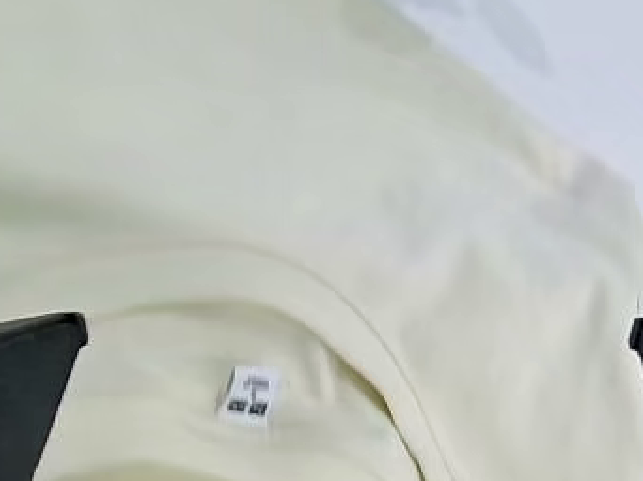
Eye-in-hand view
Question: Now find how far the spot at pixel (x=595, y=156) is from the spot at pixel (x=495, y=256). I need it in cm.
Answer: I get 10.7 cm.

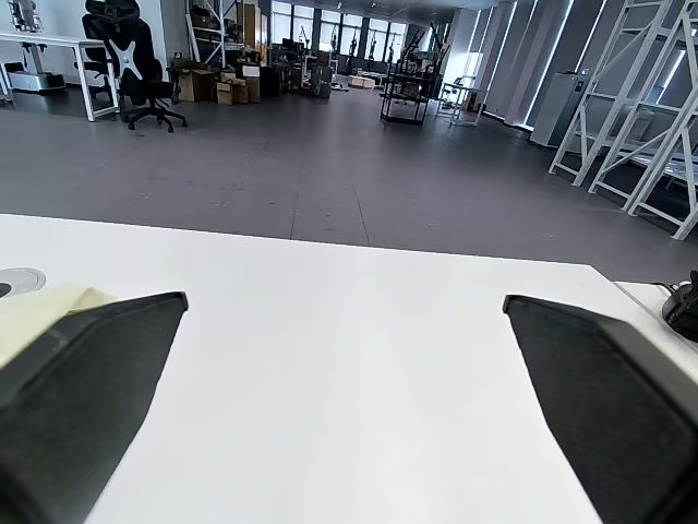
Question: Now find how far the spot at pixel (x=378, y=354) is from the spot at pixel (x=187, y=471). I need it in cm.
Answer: I get 16.3 cm.

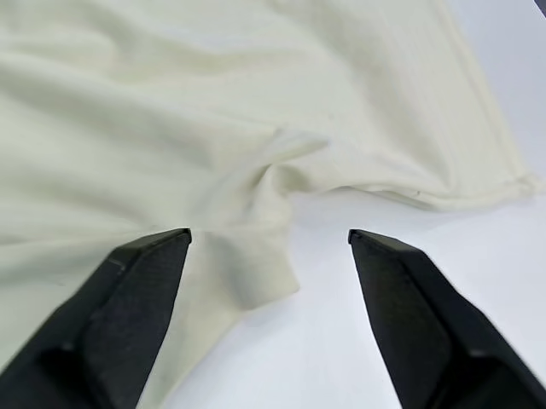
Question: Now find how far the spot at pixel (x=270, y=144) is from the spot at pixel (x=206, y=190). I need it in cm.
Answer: I get 4.3 cm.

